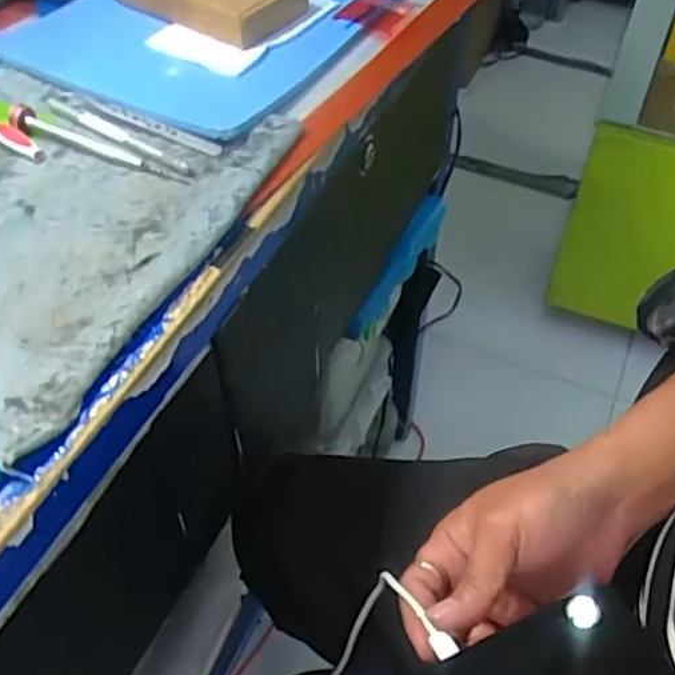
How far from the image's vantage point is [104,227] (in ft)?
1.417

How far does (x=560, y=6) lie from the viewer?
2.608 meters

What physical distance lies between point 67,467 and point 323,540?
34.6 cm

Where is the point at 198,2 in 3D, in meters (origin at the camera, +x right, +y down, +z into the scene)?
(-0.101, -0.245, 0.558)

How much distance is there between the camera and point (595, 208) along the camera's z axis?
1.261 m

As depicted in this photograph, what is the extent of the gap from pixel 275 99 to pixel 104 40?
14.0 centimetres

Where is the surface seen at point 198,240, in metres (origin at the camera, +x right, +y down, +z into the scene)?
(-0.078, -0.054, 0.426)

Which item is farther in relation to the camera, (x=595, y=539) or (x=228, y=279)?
(x=228, y=279)

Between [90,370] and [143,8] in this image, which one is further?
[143,8]

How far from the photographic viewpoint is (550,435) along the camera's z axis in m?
1.367

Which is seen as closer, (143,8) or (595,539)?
(595,539)

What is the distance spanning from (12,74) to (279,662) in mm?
782

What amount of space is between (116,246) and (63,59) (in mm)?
186

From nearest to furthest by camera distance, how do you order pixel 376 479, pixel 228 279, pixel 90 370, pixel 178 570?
pixel 90 370 < pixel 228 279 < pixel 178 570 < pixel 376 479

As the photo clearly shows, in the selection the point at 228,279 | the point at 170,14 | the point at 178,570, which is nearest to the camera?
the point at 228,279

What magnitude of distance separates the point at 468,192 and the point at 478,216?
0.060 m

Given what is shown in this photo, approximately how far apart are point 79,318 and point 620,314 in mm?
1239

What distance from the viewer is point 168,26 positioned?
56.2 cm

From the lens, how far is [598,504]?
1.250 ft

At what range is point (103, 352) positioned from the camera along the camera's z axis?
0.371 meters

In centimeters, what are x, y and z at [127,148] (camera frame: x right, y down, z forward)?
(-13.0, -11.7, 47.5)

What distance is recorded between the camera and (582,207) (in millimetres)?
1255

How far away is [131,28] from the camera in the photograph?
1.884ft
